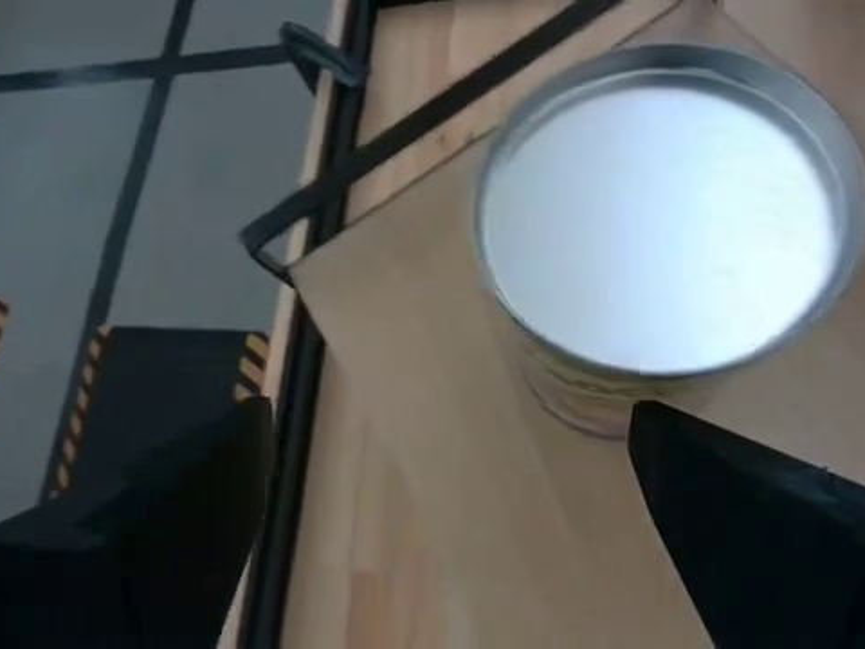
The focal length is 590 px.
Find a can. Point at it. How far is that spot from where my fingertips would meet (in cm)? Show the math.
Where the fingertips would meet: at (467, 432), depth ≈ 11.0 cm
Can: at (674, 206), depth ≈ 10.5 cm
Forward = object depth - fingertip depth = 10.5 - 11.0 = -0.5 cm
Right of the fingertips ≈ 3.7 cm
Down from the fingertips ≈ -4.2 cm
Total distance = √(forward² + right² + down²) = √((-0.5)² + 3.7² + (-4.2)²) = 5.6 cm
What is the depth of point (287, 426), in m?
0.360
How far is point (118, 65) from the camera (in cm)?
175.0
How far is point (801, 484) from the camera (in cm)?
7.2
